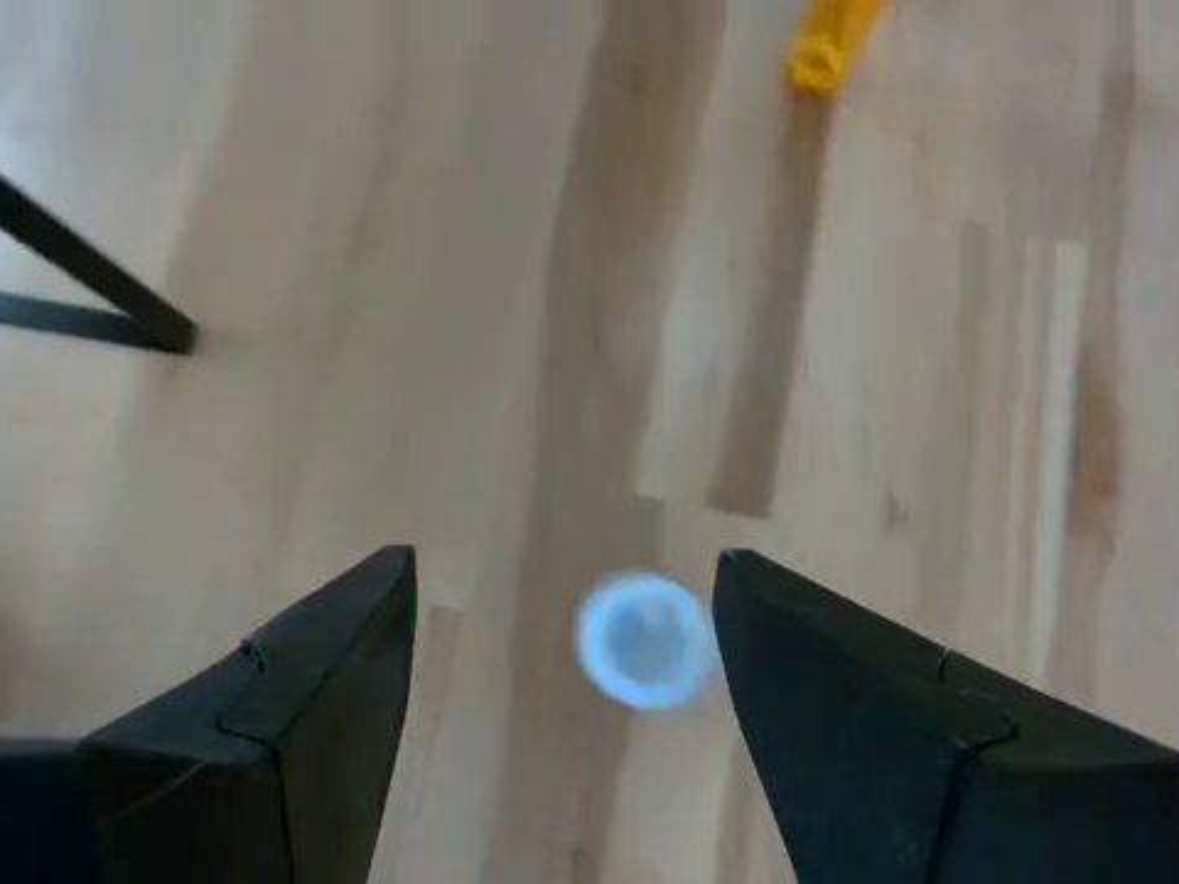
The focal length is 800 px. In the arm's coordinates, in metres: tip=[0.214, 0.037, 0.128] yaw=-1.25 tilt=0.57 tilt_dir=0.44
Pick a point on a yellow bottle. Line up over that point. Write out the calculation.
Yellow bottle: pixel (811, 72)
Spot straight below the gripper: (579, 607)
Error right in the image: about 0.083 m
Error up in the image: about 0.181 m
Image right, in the arm's axes = (cos(yaw), sin(yaw)) = (cos(-1.25), sin(-1.25)) = (0.315, -0.949)
Image up, in the arm's axes = (-sin(yaw), cos(yaw)) = (0.949, 0.315)
Move = error right * image right + error up * image up = 0.083 * (0.315, -0.949) + 0.181 * (0.949, 0.315) = (0.198, -0.022) m
Goal = tip + move = (0.214, 0.037) + (0.198, -0.022) = (0.412, 0.015) m
Distance to move = sqrt(0.198^2 + (-0.022)^2) = 0.199 m
Lined up already (within 0.02 m)? 0.199 >= 0.02, so no
